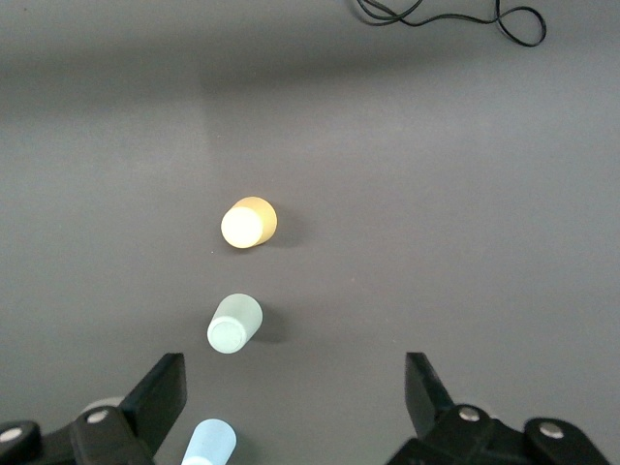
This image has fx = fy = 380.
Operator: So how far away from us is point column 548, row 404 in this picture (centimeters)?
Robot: About 61.9 cm from the camera.
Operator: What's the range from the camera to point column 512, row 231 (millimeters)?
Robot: Point column 512, row 231 sits about 584 mm away.
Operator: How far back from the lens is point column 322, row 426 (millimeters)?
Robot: It's 640 mm away.
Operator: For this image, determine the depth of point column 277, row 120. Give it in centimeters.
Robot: Estimated at 57.6 cm.
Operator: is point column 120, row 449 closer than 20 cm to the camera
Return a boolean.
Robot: true
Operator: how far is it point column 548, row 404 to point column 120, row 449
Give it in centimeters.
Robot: Estimated: 72.9 cm.
